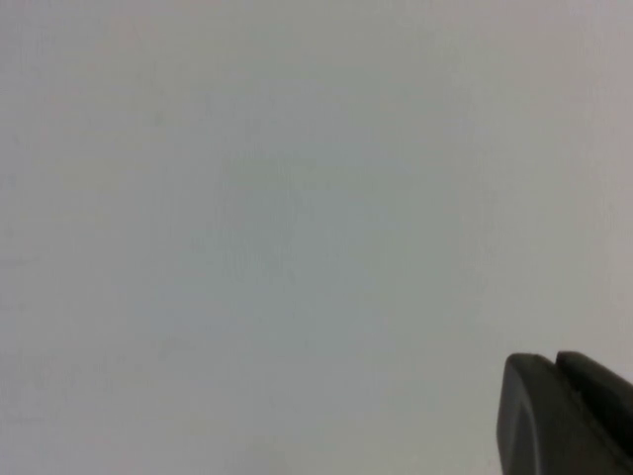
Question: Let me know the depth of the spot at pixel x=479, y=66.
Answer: That's 35 centimetres.

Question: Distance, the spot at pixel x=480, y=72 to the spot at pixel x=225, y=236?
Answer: Roughly 18 centimetres in a straight line.

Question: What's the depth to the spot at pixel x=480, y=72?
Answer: It's 35 centimetres away.

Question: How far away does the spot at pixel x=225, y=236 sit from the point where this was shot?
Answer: It's about 36 centimetres away.

